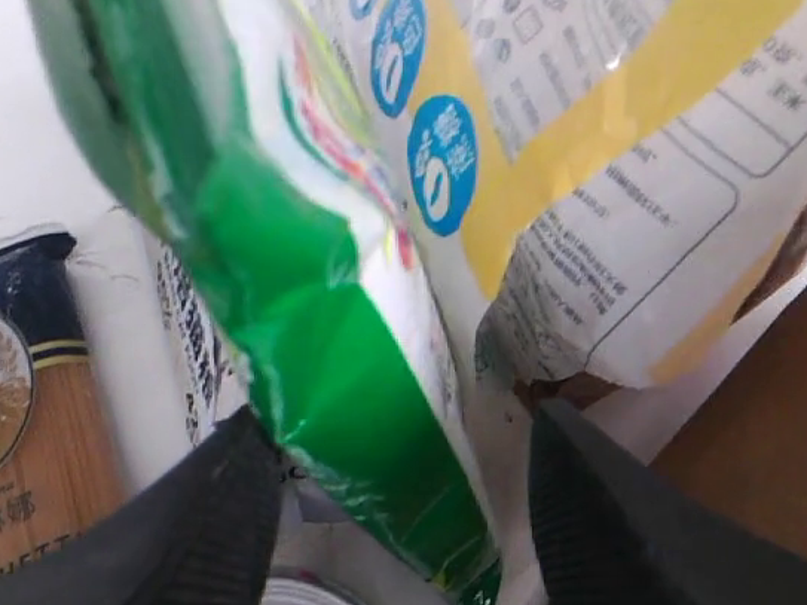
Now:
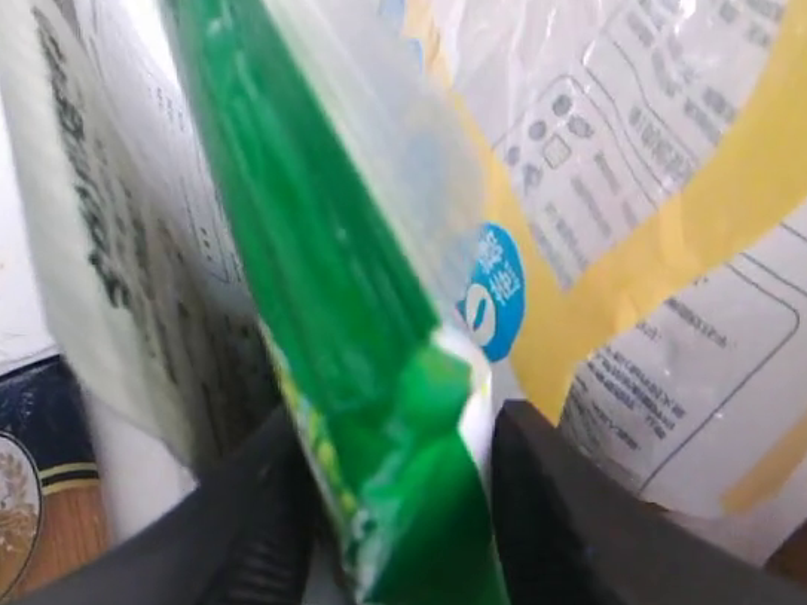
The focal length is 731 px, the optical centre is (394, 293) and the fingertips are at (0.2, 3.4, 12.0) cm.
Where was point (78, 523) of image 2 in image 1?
[69, 396]
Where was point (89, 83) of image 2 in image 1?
out of view
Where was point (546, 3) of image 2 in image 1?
out of view
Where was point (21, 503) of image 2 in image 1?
[13, 376]
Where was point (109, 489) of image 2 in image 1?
[102, 366]
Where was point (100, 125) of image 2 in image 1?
out of view
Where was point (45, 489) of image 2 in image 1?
[36, 364]
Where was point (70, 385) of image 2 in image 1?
[56, 266]
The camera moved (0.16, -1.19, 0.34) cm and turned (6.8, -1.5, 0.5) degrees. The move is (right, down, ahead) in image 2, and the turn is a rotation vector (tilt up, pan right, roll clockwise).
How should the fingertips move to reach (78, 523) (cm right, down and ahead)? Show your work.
In image 1: (69, 396)
Lens distortion: small
Without the rotation = (69, 396) rotated by (-6.8, 1.5, -0.5) degrees = (85, 488)
Shift in y = 488 − 523 = -35 px
Pixels from centre = 488 − 293 = 195 px
Depth = (focal length × move down − pixels from centre × move ahead) ÷ shift = (731 × (-1.19) − 195 × 0.34) ÷ (-35) = (-869.89 − 66.3) ÷ (-35) = -936.19 ÷ (-35) = 26.7 cm
Right of the camera ≈ -11.4 cm
Down from the camera ≈ 8.3 cm
Offset = (right, down, depth) − fingertips = (-11.4, 8.3, 26.7) − (0.2, 3.4, 12.0) = (-11.6, 4.9, 14.7) cm
If I closed now, would that point be between the fingertips? no
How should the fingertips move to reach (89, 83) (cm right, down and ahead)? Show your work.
In image 1: out of view, so can't triangulate
Depth ≈ 12.9 cm
Right of the camera = (x − centre x) × depth ÷ focal length = (89 − 394) × 12.9 ÷ 731 = -5.4 cm
Down from the camera = (y − centre y) × depth ÷ focal length = (83 − 293) × 12.9 ÷ 731 = -3.7 cm
Offset = (right, down, depth) − fingertips = (-5.4, -3.7, 12.9) − (0.2, 3.4, 12.0) = (-5.6, -7.1, 0.9) cm
If I closed now, would that point be between the fingertips? no
